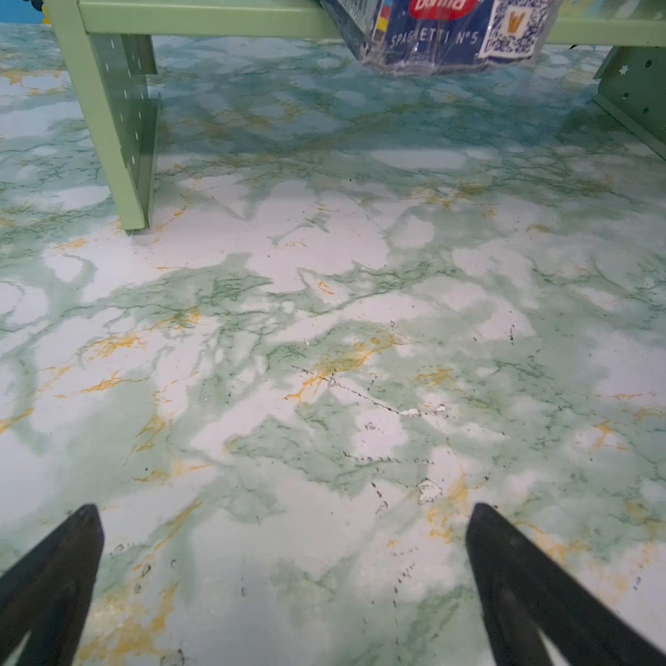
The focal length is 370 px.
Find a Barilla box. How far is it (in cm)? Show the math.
Pixel: (401, 35)
Opposite edges: (344, 36), (545, 36)
Size in the image = 545 - 344 = 201 px
Physical size ≈ 6.6 cm
Distance = focal length × physical size / size in the image = 370 × 6.6 / 201 = 12.1 cm
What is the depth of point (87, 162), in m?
0.29
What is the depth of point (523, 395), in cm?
20.7
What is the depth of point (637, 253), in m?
0.28
